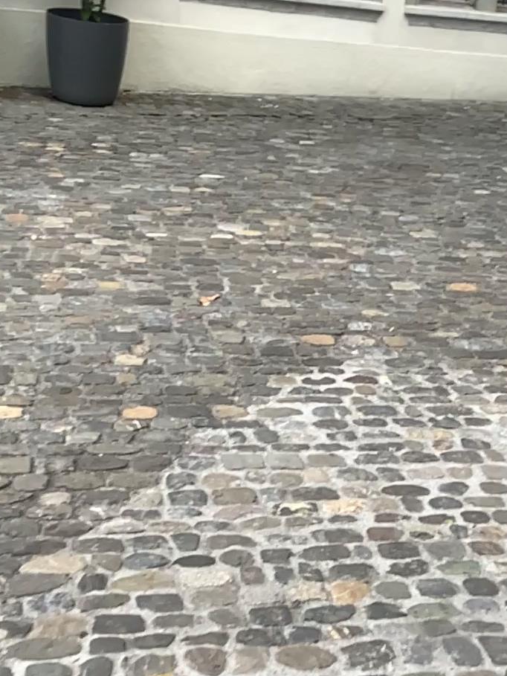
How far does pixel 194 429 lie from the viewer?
321 centimetres

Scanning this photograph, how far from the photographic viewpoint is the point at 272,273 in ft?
15.4

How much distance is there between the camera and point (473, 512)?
2827 millimetres

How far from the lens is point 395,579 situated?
2501 mm

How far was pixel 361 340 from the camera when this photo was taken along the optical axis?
4.00m

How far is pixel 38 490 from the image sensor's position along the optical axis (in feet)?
9.26

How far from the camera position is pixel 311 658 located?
7.23 ft

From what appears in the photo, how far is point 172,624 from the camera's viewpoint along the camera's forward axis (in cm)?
230

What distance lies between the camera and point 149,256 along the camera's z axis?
4.81 meters
